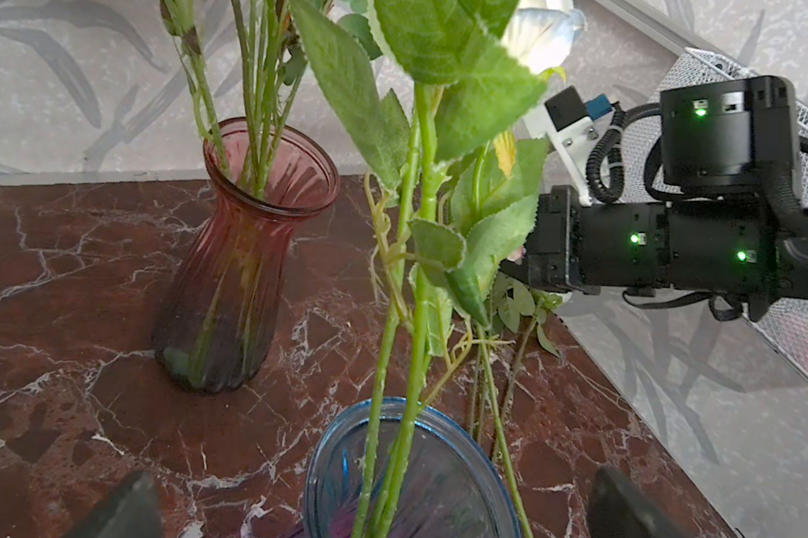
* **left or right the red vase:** left
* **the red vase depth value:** 40.4 cm
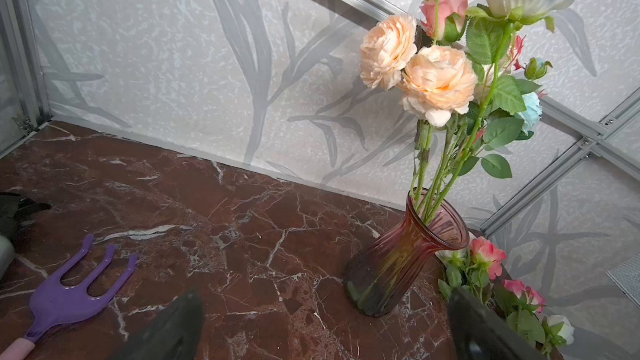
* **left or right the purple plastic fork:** left
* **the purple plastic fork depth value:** 28.4 cm
